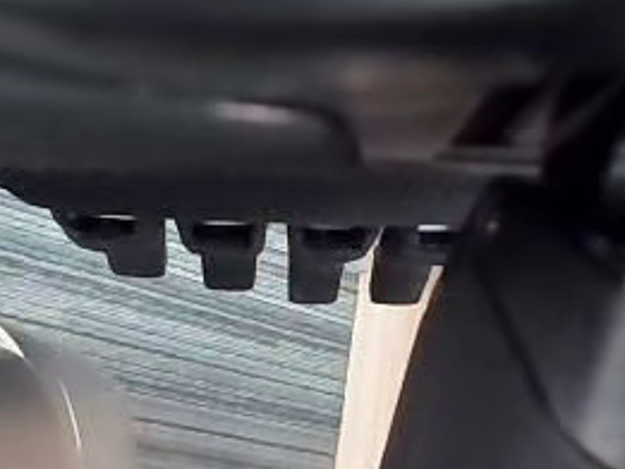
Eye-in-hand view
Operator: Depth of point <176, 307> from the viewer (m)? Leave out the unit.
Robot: 0.671
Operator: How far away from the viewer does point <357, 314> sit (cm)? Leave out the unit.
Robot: 77.0
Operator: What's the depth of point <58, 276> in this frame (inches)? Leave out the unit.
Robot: 24.5
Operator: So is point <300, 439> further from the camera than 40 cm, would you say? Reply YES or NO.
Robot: YES
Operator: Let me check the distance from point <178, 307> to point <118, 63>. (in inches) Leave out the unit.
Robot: 25.3
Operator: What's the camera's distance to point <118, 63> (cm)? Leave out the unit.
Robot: 4.5
